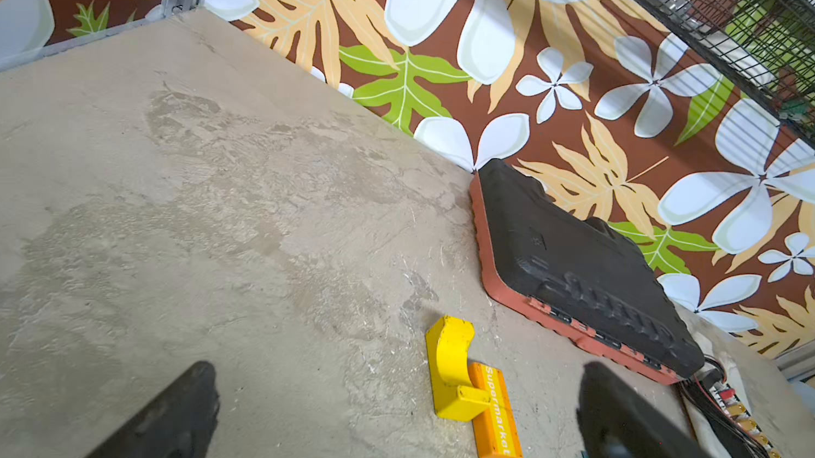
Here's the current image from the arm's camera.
- In the end effector's frame, what displacement reaches the orange block located at column 496, row 436?
- right 6.9 centimeters, then down 17.1 centimeters, then forward 8.7 centimeters
- From what the wrist cam shows, up or down to be dead-on the yellow block located at column 460, row 402?
- down
- Tell me the sideways distance I'd have to cover to line up with the yellow block located at column 460, row 402.
- right 4.3 centimeters
- Would moving the gripper 19 centimeters in its pointing direction leave it still before the yellow block located at column 460, row 402?
- no
